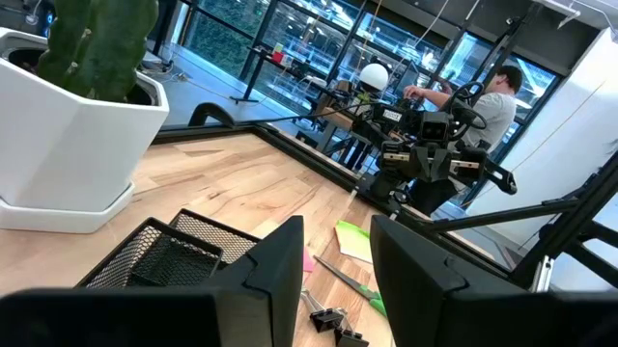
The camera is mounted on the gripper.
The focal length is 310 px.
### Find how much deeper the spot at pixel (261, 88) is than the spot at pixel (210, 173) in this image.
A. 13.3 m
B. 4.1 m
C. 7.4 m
B

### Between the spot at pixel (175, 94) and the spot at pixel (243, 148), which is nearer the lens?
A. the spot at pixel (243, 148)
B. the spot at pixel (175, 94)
A

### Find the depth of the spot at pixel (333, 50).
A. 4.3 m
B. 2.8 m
A

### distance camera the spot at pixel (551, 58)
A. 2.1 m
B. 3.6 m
B

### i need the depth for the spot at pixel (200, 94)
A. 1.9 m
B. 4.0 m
B

